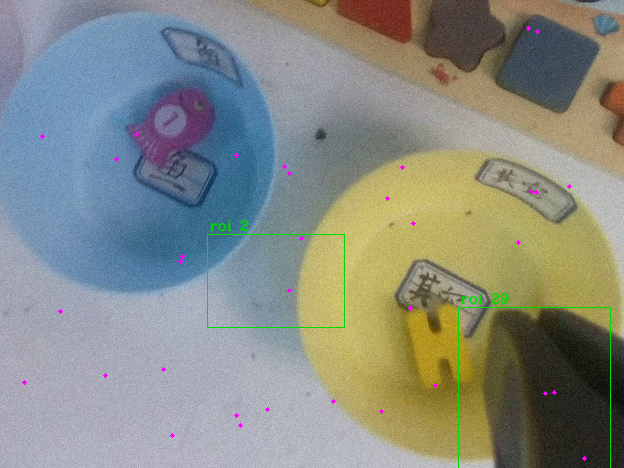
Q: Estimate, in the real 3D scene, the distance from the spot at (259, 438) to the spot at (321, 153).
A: 13.6 centimeters
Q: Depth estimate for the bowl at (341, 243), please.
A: 24.6 centimeters
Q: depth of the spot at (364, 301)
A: 26.5 centimeters
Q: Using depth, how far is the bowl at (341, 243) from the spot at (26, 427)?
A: 18.3 centimeters
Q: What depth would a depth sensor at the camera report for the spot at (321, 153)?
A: 27.6 centimeters
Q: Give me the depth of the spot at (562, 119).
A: 26.0 centimeters
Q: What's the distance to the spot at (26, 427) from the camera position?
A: 29.2 centimeters
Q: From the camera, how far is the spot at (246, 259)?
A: 28.0 centimeters
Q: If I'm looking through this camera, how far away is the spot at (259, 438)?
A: 27.4 centimeters
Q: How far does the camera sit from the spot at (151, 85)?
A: 27.8 centimeters
